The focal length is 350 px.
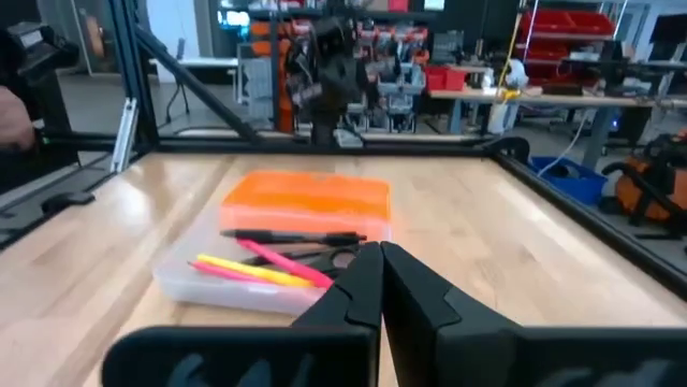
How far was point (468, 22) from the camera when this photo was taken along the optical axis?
3532 millimetres

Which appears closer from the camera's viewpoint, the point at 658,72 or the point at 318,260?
the point at 318,260

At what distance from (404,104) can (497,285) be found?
1916 millimetres

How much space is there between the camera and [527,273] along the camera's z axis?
378mm

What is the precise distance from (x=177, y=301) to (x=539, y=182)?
571 mm

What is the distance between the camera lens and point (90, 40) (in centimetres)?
398.7

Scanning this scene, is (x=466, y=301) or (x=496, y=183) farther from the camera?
(x=496, y=183)

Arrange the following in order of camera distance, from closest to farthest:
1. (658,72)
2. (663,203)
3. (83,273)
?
1. (83,273)
2. (663,203)
3. (658,72)

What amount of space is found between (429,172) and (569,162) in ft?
7.529

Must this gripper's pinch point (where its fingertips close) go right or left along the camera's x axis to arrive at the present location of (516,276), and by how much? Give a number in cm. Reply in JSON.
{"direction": "right", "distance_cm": 17.4}

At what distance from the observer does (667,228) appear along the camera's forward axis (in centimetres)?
202.1

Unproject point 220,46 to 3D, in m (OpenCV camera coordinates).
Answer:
(-1.409, -1.677, 3.924)

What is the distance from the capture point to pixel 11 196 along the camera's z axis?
7.173 ft

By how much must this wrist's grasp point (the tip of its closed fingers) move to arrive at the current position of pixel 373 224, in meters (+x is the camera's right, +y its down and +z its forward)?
(0.022, 0.015, 0.296)

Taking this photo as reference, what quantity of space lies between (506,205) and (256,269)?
393 mm

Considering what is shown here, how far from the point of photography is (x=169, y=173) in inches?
24.04

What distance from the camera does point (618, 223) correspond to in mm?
2104

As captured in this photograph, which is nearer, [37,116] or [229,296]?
[229,296]

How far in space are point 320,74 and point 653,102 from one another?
2.825 meters

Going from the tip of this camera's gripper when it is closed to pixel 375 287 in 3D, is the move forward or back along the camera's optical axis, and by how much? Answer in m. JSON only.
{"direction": "back", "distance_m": 0.036}

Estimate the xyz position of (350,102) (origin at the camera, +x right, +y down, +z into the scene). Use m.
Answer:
(0.008, -0.140, 0.528)

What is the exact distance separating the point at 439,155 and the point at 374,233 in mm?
401

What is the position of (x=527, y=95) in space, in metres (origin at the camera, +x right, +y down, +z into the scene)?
(1.128, -0.616, 2.138)

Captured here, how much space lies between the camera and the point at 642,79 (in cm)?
288.4

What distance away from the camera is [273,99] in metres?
2.380

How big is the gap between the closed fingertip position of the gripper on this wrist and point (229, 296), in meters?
0.241

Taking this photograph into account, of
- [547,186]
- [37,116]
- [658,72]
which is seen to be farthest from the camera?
[658,72]
